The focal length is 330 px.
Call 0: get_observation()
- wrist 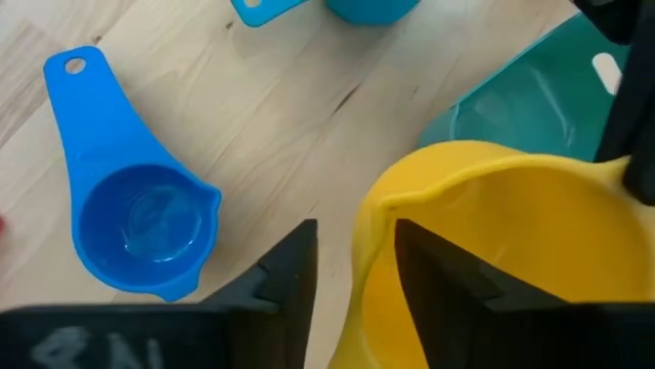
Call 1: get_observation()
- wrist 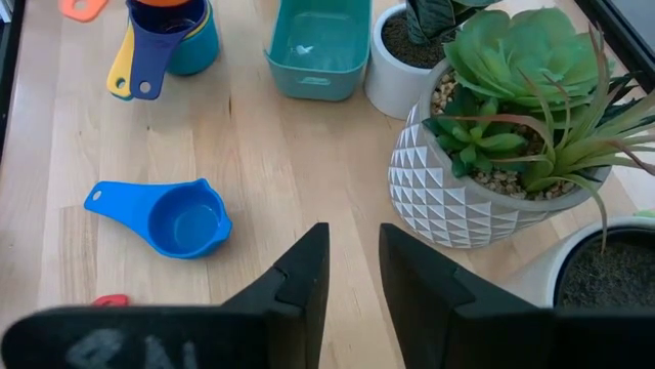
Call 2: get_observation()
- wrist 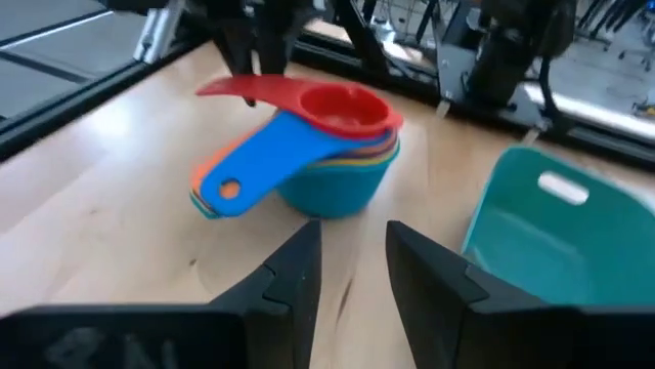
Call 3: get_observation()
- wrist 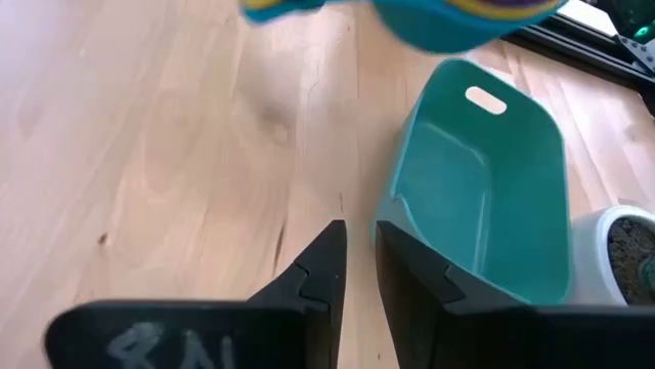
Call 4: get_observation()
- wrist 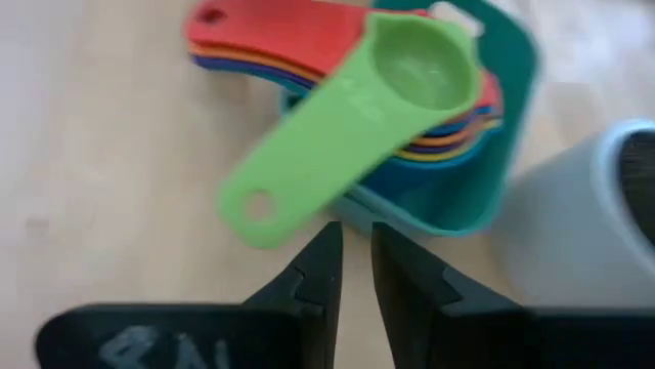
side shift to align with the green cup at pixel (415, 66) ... 0.026m right
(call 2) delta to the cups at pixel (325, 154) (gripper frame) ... 0.011m left; 0.008m up; 0.078m forward
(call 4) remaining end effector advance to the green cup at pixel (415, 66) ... 0.048m
